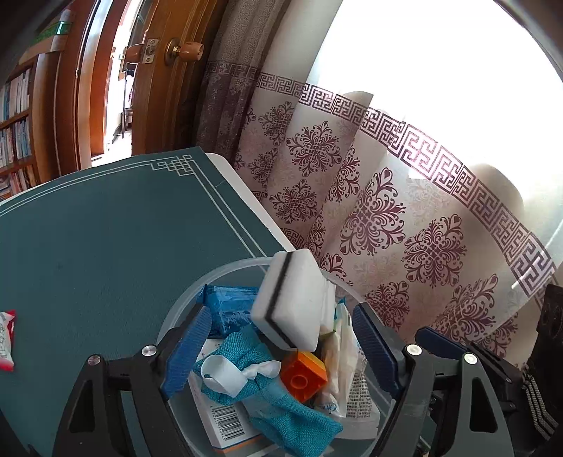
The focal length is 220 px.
Weighing the point at (277, 115) against the point at (306, 147) for camera distance, the nearer is the point at (306, 147).
The camera is separated from the point at (202, 85) by 59.1 cm.
From the lens, the point at (184, 248) is about 23.4 cm away.
The front-to-back separation from the point at (128, 224) back to the point at (240, 209) is 8.9 cm.
The depth of the point at (427, 306) is 30.4 cm.
